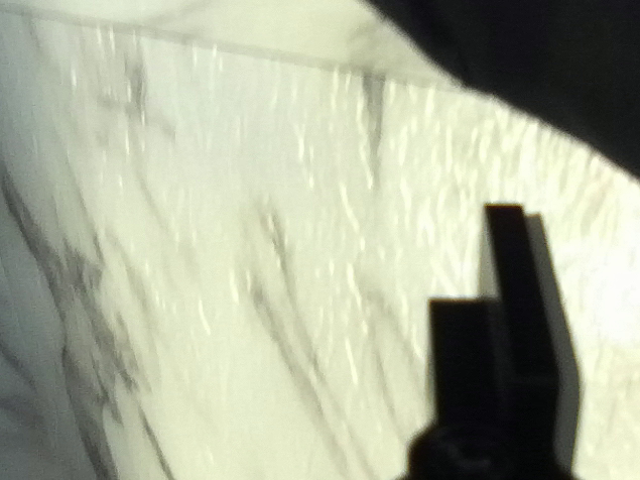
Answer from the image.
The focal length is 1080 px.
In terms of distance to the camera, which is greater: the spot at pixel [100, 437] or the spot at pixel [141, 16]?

the spot at pixel [100, 437]

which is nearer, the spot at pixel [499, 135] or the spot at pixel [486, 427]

the spot at pixel [486, 427]

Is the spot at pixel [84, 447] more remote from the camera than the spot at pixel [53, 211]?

yes

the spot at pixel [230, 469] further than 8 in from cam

yes

